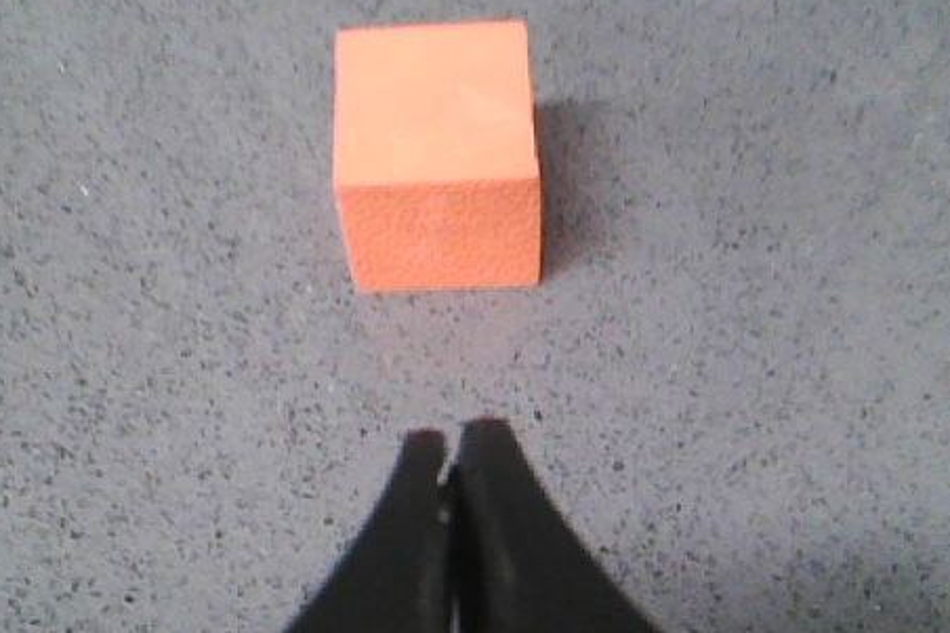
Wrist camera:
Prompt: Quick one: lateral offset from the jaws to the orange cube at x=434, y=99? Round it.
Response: That's 1 cm left.

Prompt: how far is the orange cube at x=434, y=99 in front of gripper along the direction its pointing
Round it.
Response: Something like 20 cm.

